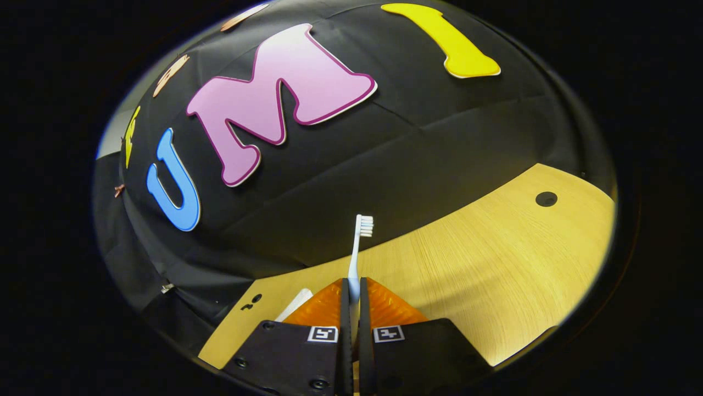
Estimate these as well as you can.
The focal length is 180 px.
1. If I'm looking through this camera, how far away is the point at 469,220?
Approximately 30.4 centimeters
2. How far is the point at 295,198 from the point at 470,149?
Approximately 36.1 centimeters
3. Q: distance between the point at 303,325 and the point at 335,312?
Approximately 2.2 centimeters
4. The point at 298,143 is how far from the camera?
Approximately 27.4 centimeters
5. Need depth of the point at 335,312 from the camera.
Approximately 8.6 centimeters
